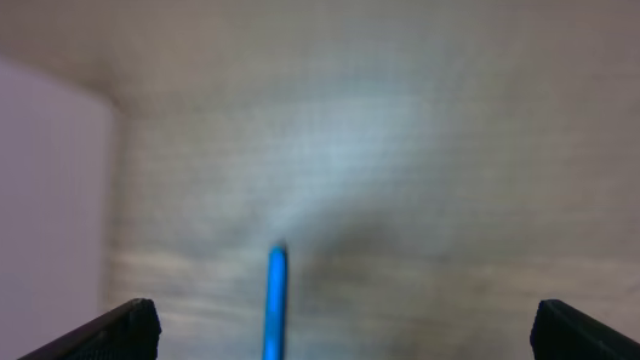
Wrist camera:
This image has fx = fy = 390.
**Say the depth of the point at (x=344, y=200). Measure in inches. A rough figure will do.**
The point at (x=344, y=200) sits about 10 in away.

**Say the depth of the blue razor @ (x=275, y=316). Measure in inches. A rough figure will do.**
The blue razor @ (x=275, y=316) sits about 9 in away.

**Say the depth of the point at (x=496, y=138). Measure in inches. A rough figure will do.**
The point at (x=496, y=138) sits about 10 in away.

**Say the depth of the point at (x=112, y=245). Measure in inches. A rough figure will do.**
The point at (x=112, y=245) sits about 10 in away.

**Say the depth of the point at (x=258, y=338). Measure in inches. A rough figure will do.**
The point at (x=258, y=338) sits about 10 in away.

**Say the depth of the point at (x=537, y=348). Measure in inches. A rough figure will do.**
The point at (x=537, y=348) sits about 4 in away.

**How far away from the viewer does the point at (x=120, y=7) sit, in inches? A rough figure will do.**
I'd say 10 in.

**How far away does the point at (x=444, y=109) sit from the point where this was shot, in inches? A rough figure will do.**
I'd say 10 in.

